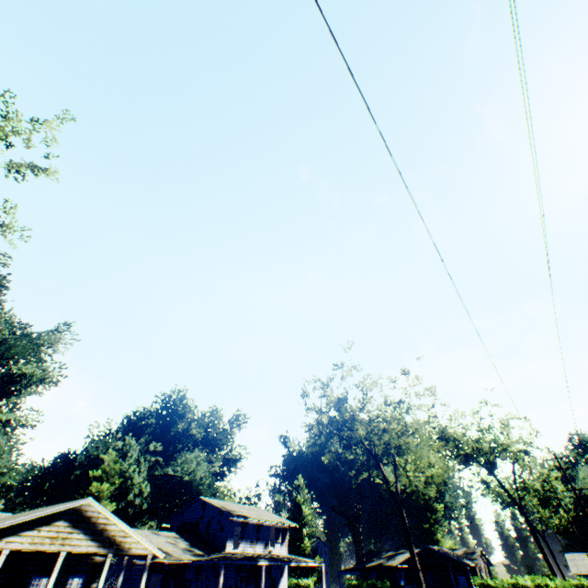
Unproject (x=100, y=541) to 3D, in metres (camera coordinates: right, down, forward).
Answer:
(-10.74, 13.75, 16.33)

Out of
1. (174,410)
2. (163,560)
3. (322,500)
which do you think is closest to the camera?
(163,560)

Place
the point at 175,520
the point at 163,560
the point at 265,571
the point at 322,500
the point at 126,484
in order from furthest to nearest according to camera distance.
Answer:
the point at 322,500 > the point at 126,484 > the point at 175,520 > the point at 265,571 > the point at 163,560

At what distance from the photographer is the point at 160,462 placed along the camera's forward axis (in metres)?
47.0

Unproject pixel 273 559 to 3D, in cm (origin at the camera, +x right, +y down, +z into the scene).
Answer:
(-201, 2578, 2859)

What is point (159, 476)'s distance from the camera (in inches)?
1823

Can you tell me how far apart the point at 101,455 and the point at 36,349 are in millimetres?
17903

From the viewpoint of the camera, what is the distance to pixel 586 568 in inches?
1630

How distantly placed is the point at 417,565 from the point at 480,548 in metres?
35.6

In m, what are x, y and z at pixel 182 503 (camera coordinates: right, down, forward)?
(-17.71, 33.32, 46.66)

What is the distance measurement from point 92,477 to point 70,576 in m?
23.0

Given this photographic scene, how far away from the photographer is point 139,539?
57.0 ft

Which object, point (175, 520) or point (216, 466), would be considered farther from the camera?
point (216, 466)

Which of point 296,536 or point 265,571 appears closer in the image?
point 265,571

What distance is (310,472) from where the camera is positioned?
260ft

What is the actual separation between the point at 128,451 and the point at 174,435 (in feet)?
23.8

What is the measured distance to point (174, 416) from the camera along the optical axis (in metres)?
53.2

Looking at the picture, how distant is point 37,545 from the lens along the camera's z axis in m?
14.4

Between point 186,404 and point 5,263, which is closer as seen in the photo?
point 5,263

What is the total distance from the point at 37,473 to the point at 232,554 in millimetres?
39363

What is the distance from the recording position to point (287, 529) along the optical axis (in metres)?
37.0

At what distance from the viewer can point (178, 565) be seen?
1008 inches

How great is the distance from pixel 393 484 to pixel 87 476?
41.2 meters
